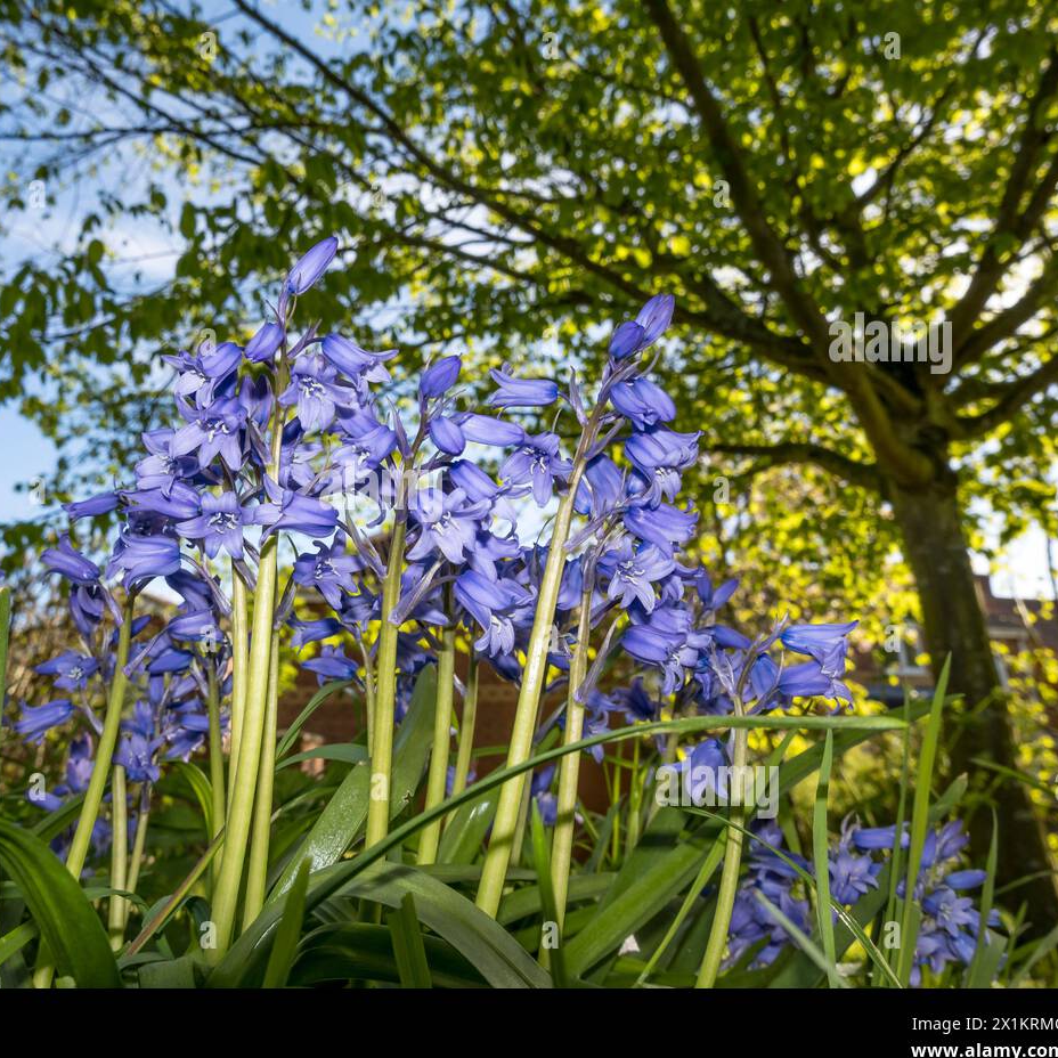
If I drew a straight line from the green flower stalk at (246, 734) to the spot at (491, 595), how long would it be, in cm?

Just about 9.6 centimeters.

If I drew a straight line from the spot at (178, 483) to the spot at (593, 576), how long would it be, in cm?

Just about 15.2 centimeters.

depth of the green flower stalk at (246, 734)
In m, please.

About 0.438 meters from the camera.

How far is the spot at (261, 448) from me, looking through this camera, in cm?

Roughly 45.5 centimeters from the viewpoint.

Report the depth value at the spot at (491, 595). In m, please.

0.442 meters, roughly.

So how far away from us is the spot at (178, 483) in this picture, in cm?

45.9 centimeters, roughly.

